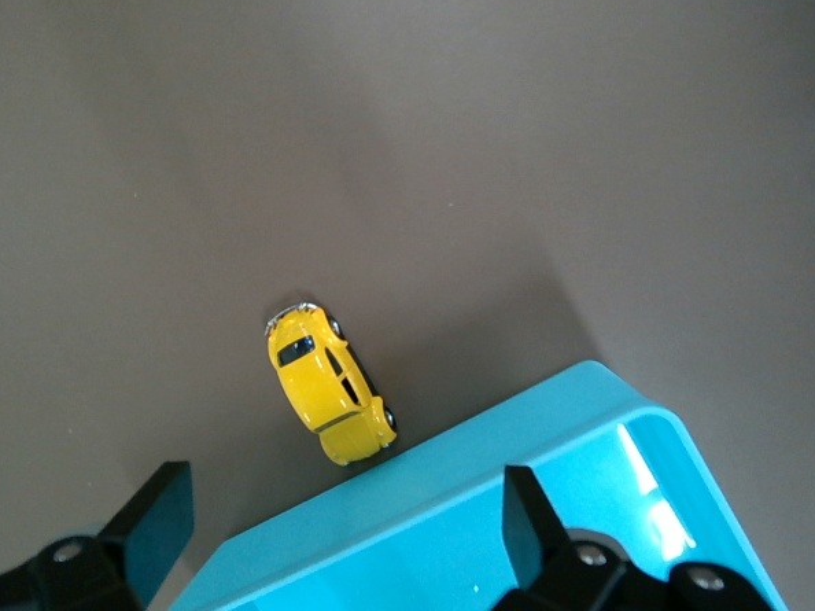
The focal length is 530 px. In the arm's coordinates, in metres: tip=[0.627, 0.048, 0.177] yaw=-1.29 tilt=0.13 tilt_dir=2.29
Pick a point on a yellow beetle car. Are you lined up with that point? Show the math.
Yellow beetle car: at (334, 397)
Spot straight below the gripper: (401, 328)
Gap right in the image ≈ -0.037 m
Gap up in the image ≈ -0.035 m
Image right, in the arm's axes = (cos(yaw), sin(yaw)) = (cos(-1.29), sin(-1.29)) = (0.277, -0.961)
Image up, in the arm's axes = (-sin(yaw), cos(yaw)) = (0.961, 0.277)
Move = gap right * image right + gap up * image up = -0.037 * (0.277, -0.961) + (-0.035) * (0.961, 0.277) = (-0.044, 0.026) m
Target = tip + move = (0.627, 0.048) + (-0.044, 0.026) = (0.583, 0.074) m
Length of the move = sqrt((-0.044)^2 + 0.026^2) = 0.051 m
Lined up (within 0.02 m)? 0.051 >= 0.02, so no
